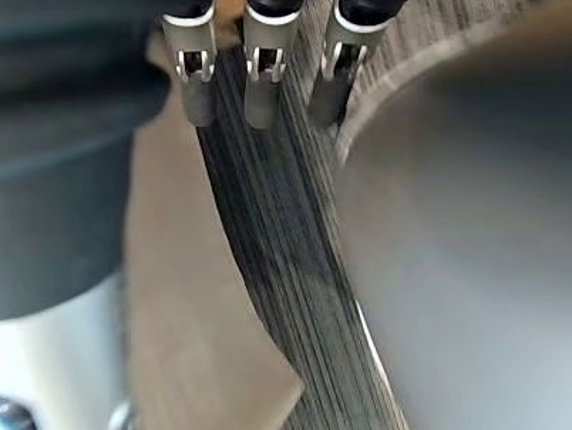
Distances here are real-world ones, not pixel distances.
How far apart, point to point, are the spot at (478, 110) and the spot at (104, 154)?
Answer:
0.084 metres
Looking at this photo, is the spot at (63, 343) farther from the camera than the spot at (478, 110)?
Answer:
no
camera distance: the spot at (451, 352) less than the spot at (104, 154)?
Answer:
no
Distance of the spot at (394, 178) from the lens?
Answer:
0.116 metres
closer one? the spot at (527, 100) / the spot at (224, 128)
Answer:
the spot at (527, 100)
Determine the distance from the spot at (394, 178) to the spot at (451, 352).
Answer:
0.044 metres
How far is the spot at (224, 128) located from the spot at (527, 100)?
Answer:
0.561 metres
